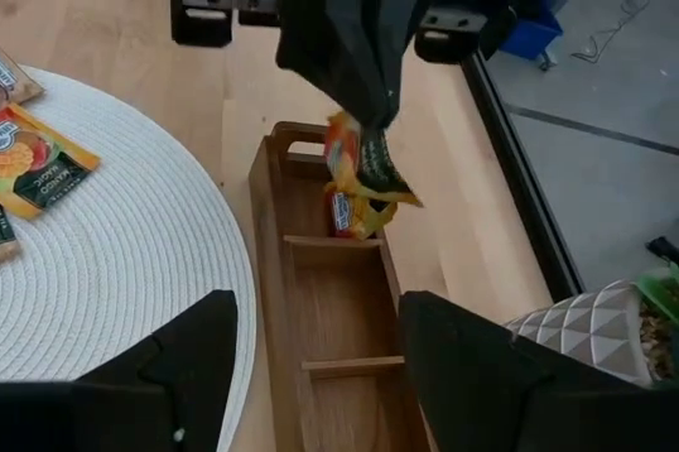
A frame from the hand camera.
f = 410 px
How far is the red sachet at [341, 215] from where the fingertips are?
0.197 metres
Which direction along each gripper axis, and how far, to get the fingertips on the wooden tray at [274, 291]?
Left by 0.014 metres, down by 0.070 metres, forward by 0.129 metres
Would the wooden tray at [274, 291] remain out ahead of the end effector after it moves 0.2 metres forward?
No
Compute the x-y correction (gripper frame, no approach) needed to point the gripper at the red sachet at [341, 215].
Right by 0.035 metres, down by 0.040 metres
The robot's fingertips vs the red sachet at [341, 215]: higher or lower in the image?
Lower
